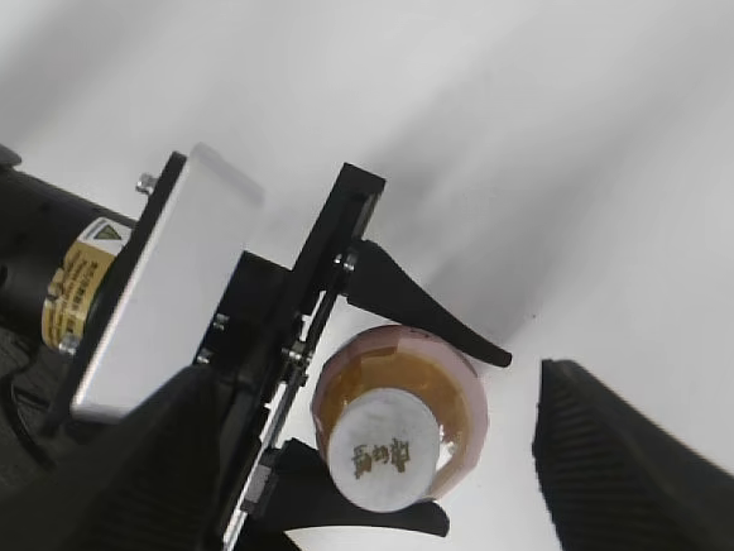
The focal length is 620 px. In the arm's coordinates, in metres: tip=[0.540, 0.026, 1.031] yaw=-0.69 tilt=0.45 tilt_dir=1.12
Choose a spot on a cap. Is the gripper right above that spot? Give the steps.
Cap: pixel (384, 448)
Spot straight below the gripper: (402, 360)
Offset right in the image ≈ -0.002 m
Offset up in the image ≈ -0.018 m
Image right, in the arm's axes = (cos(yaw), sin(yaw)) = (cos(-0.69), sin(-0.69)) = (0.771, -0.637)
Image up, in the arm's axes = (-sin(yaw), cos(yaw)) = (0.637, 0.771)
Move = offset right × image right + offset up × image up = -0.002 × (0.771, -0.637) + (-0.018) × (0.637, 0.771) = (-0.013, -0.013) m
Goal = tip + move = (0.540, 0.026) + (-0.013, -0.013) = (0.527, 0.013) m
Distance to move = √((-0.013)² + (-0.013)²) = 0.018 m
Lined up (within 0.02 m)? 0.018 < 0.02, so yes
